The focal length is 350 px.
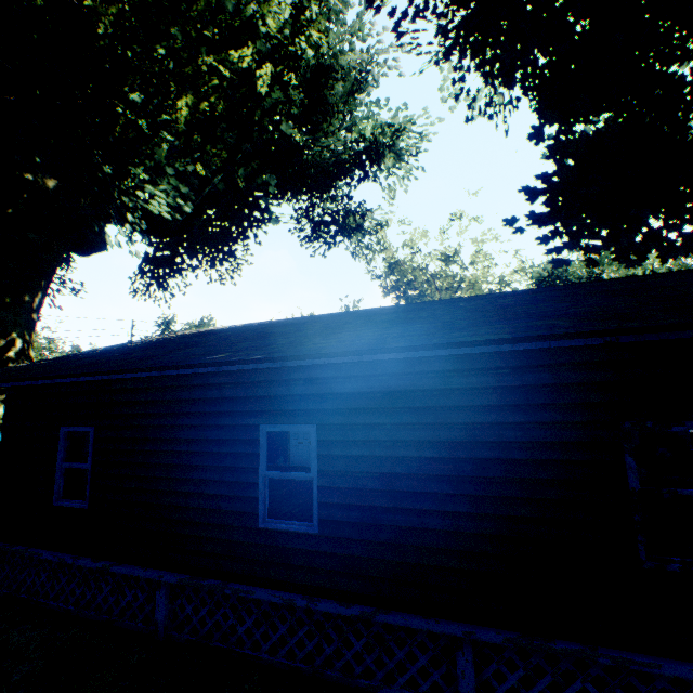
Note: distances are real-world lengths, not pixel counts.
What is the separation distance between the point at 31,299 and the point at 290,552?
56.5 feet

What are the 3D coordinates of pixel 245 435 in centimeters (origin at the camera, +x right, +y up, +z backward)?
(-172, -151, -588)

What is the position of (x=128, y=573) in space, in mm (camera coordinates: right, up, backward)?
(-3889, -4043, -6176)

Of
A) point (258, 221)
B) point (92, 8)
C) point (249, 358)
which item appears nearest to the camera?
point (249, 358)

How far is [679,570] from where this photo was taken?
377 cm

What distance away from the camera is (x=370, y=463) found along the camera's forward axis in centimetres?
508

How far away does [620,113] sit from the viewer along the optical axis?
7086mm

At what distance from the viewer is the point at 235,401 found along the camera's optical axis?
6.04 meters

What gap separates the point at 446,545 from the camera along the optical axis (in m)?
4.59

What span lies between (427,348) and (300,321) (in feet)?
21.9

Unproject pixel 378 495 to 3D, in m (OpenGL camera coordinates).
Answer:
(0.46, -2.14, -4.98)

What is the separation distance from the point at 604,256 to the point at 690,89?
71.0 meters

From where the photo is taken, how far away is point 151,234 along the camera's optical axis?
70.8ft

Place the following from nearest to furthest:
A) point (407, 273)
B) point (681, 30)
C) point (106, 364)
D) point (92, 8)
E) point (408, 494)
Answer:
point (408, 494) < point (106, 364) < point (681, 30) < point (92, 8) < point (407, 273)

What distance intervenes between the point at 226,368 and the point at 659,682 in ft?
20.1

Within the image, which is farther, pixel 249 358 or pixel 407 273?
pixel 407 273

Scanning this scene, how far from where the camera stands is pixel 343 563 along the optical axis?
5016mm

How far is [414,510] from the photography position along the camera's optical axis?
189 inches

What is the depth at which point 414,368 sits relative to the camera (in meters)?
5.06

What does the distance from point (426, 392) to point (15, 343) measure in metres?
17.9

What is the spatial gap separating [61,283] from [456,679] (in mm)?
30178

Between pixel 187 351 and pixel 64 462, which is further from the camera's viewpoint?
pixel 64 462

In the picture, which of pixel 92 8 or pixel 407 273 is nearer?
pixel 92 8
